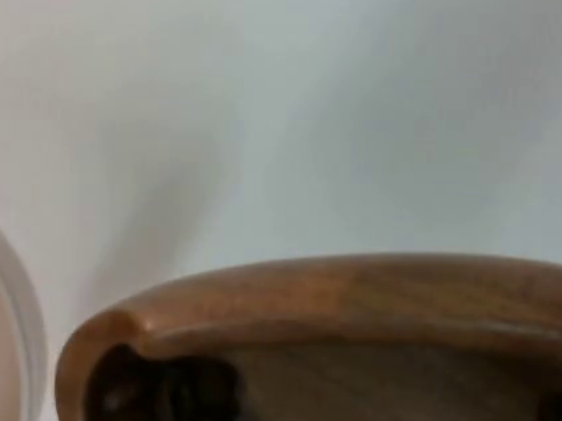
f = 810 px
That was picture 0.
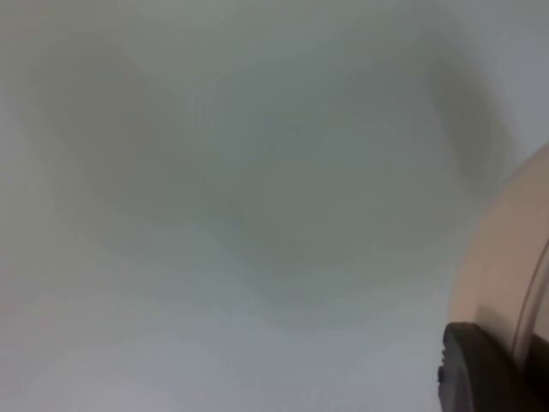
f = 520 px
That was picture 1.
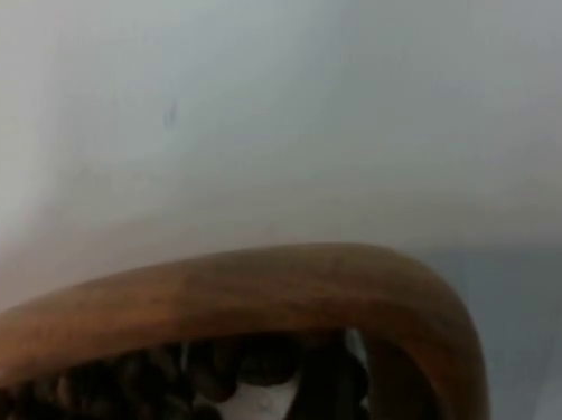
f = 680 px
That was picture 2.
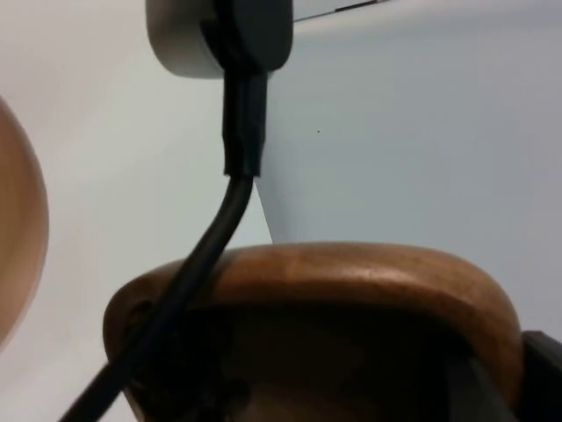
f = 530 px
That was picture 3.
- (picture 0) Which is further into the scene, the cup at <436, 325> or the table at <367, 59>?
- the table
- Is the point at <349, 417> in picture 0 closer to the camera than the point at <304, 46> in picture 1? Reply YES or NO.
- YES
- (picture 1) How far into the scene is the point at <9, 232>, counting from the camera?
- approximately 0.269 m
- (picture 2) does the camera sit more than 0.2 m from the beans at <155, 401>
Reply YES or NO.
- NO
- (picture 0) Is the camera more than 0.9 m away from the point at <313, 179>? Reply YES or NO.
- NO
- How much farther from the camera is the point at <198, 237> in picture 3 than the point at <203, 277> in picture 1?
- 0.271 m
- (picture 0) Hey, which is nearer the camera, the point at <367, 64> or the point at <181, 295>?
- the point at <181, 295>
